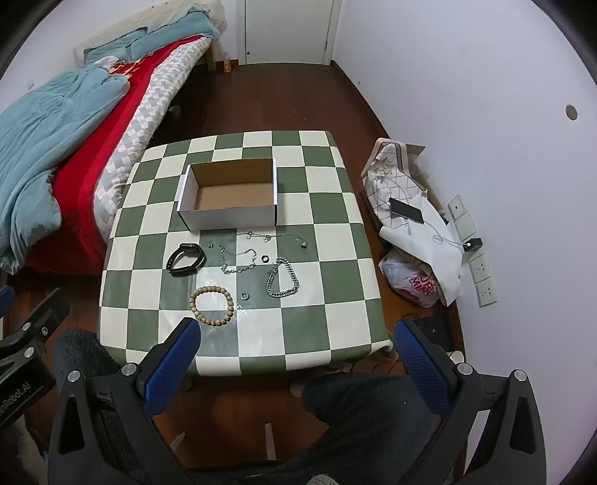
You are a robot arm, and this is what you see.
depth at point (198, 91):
1.429 m.
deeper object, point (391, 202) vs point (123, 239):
Point (391, 202).
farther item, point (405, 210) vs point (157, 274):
Point (405, 210).
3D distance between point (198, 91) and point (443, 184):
1.897 m.
